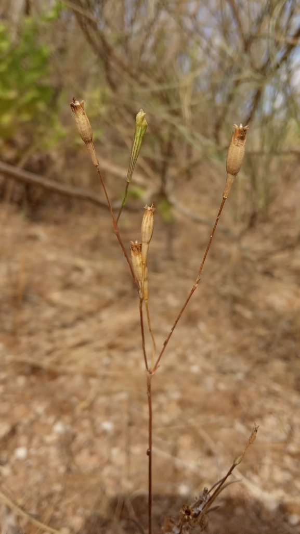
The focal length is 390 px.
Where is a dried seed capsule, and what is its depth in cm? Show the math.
Location: (235, 156)
Edge pixels: (225, 198), (242, 124)
Apparent size = sqrt((242 - 225)^2 + (198 - 124)^2) = 76 px
Actual size: about 1.5 cm
Distance = focal length * actual size / apparent size = 390 * 1.5 / 76 = 7.7 cm
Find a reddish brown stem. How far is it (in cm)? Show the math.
Location: (192, 291)
Edge pixels: (153, 372), (225, 200)
Apparent size = sqrt((225 - 153)^2 + (372 - 200)^2) = 186 px
Actual size: about 4.2 cm
Distance = focal length * actual size / apparent size = 390 * 4.2 / 186 = 8.8 cm
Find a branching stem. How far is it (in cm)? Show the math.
Location: (117, 230)
Edge pixels: (97, 166), (138, 290)
Apparent size = sqrt((138 - 97)^2 + (290 - 166)^2) = 131 px
Actual size: about 2.9 cm
Distance = focal length * actual size / apparent size = 390 * 2.9 / 131 = 8.6 cm
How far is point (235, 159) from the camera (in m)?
0.08
